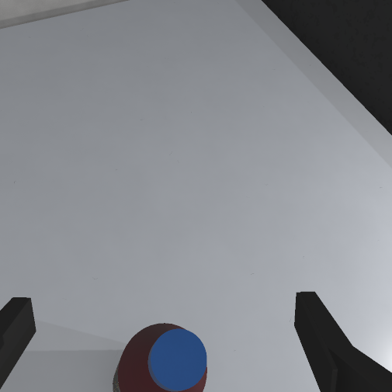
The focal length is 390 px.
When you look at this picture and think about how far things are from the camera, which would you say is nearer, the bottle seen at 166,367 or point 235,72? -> I'd say the bottle seen at 166,367.
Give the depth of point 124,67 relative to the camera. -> Maybe 54.5 cm.
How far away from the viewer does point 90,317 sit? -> Somewhere near 37.8 cm.
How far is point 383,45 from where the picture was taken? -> 57.0 cm or so.
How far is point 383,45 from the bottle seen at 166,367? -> They're about 56.1 cm apart.
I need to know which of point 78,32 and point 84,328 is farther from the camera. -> The farther one is point 78,32.
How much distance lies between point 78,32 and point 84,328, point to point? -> Best guess: 41.1 cm.
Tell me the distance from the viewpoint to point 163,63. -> It's 56.5 cm away.
